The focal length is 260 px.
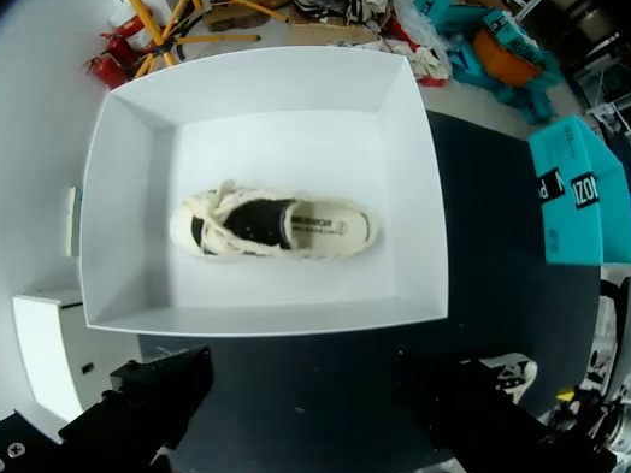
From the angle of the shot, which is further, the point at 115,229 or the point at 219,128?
the point at 219,128

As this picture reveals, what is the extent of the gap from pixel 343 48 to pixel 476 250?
0.354m

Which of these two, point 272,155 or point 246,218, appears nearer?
point 246,218

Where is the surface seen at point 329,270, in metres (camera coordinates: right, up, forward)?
(0.019, -0.045, 0.343)

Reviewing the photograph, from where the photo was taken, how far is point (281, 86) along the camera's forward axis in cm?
29.7

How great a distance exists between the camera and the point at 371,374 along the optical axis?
333 mm

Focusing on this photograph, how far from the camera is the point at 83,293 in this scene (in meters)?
0.184

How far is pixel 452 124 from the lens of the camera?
1.260ft

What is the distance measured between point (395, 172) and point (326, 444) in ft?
1.422

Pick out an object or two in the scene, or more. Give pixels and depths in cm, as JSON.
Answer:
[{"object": "white box", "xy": [125, 196], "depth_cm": 27.9}]

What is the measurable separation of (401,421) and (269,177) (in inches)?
17.54

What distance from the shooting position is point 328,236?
321 mm

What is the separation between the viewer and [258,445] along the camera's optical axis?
30.8 centimetres

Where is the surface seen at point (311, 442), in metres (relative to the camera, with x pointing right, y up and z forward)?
(-0.002, -0.332, 0.315)

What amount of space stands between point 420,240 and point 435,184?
0.067m

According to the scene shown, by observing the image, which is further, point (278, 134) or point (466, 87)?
point (466, 87)

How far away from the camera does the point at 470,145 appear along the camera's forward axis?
0.383m

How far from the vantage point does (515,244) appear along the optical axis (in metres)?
0.371
